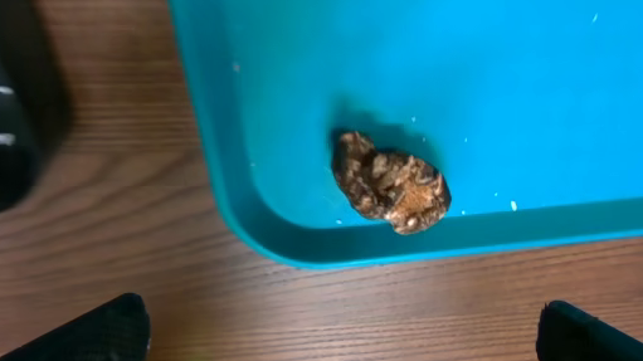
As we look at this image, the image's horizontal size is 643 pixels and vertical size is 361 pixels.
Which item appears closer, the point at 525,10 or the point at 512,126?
the point at 525,10

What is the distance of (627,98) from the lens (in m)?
0.183

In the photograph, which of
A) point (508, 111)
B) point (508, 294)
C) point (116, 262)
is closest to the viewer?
point (508, 111)

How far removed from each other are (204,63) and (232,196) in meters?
0.058

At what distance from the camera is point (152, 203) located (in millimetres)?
202

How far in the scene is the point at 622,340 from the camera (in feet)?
0.228

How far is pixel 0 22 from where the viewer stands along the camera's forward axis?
0.516 feet

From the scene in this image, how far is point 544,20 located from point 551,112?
43 millimetres

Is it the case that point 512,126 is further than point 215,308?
No

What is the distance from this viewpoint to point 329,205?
0.203m

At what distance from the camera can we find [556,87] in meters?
0.178

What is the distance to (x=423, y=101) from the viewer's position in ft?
0.587

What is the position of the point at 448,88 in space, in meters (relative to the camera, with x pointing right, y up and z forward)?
(0.056, 0.041, 0.176)

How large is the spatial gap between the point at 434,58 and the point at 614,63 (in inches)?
3.30

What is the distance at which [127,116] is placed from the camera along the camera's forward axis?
180 millimetres

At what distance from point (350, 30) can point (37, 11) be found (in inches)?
4.71

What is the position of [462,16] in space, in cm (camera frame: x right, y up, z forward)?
(5.8, 6.7, 16.2)

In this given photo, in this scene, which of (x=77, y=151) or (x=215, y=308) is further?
(x=215, y=308)

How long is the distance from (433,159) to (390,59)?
0.053 metres

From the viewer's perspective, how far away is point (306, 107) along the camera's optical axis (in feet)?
0.584

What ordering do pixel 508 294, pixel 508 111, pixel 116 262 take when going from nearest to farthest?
pixel 508 111 < pixel 116 262 < pixel 508 294

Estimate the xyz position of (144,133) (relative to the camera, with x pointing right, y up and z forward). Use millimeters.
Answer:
(-78, 21, 185)

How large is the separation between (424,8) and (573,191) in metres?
0.127
